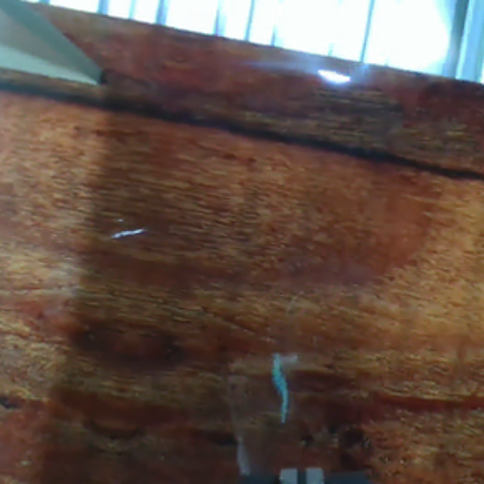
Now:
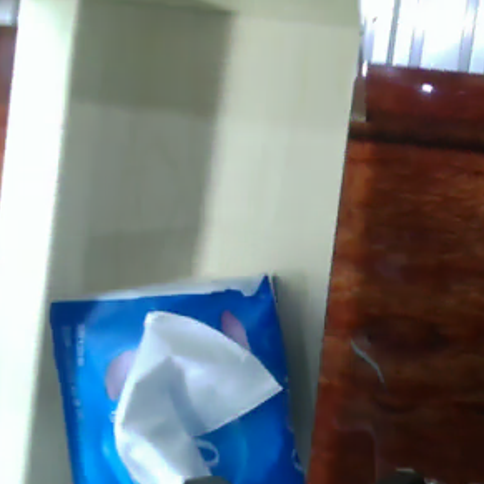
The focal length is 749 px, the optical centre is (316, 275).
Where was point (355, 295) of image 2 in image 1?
[77, 294]
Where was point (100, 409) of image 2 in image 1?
out of view
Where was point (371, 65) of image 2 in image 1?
[110, 19]
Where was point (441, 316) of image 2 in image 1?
[178, 326]
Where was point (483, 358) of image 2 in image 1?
[224, 378]
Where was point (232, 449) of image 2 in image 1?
out of view
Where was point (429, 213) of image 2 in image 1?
[171, 201]
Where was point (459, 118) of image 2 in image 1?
[212, 90]
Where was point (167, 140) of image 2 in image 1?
out of view
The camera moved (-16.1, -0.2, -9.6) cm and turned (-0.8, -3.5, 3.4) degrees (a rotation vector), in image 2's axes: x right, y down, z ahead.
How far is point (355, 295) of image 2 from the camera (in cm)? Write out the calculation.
Match in image 1: (77, 294)
Lens distortion: small
With the camera's turn undone = (77, 294) rotated by (0.8, 3.5, -3.4) degrees = (128, 296)
Disparity in x = 128 - 355 = -227 px
Pixels from centre = 128 - 316 = -188 px
Depth = (focal length * move right - pixels from centre * move ahead) / disparity = (749 * (-16.1) - (-188) * (-9.6)) / (-227) = (-12058.9 - 1804.8) / (-227) = -13863.7 / (-227) = 61.1 cm
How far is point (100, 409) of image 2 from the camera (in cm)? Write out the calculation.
Match in image 1: out of view, so can't triangulate
Depth by eye ≈ 31.0 cm
